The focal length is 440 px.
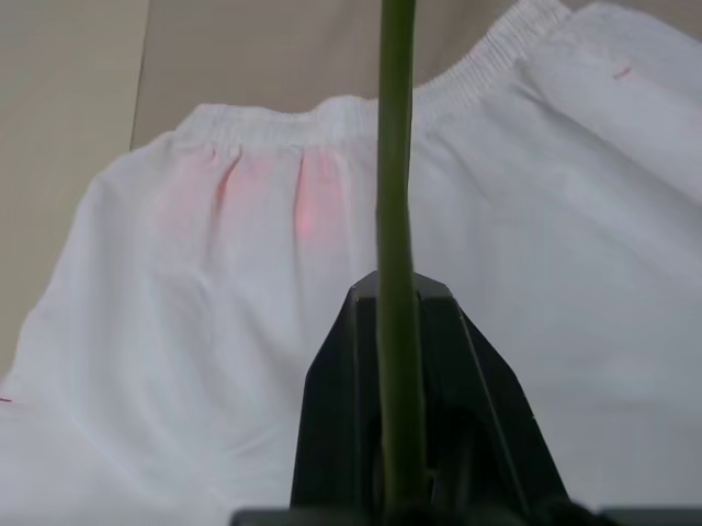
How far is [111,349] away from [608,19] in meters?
0.295

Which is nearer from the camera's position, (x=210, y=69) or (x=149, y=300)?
(x=149, y=300)

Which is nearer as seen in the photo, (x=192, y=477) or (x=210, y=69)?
(x=192, y=477)

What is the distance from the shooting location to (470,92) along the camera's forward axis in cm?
23.5

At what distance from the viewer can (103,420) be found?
218mm

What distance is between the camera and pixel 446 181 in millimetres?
222

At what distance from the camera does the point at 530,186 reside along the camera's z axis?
210 millimetres

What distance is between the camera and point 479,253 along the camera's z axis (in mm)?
204

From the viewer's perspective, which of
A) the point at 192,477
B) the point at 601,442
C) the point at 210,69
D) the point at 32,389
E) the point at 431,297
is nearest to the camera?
the point at 431,297

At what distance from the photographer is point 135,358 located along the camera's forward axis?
22.3cm

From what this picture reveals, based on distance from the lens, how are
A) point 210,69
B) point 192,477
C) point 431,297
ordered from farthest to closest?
point 210,69, point 192,477, point 431,297

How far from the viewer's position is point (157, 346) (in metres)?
0.222

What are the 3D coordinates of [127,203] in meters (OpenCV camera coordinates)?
(-0.131, -0.036, 0.257)

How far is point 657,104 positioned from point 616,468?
5.98 inches

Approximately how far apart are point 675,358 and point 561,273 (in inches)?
2.11

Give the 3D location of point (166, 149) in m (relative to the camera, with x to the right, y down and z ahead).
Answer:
(-0.112, -0.070, 0.266)

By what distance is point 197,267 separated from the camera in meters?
0.234

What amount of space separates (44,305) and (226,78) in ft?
0.633

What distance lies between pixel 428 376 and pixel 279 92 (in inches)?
10.72

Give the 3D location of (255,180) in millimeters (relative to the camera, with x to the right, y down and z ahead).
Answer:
(-53, -47, 248)

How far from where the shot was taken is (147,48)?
1.156 feet

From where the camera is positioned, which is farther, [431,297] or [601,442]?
[601,442]

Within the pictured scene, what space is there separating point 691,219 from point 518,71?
10.7 centimetres
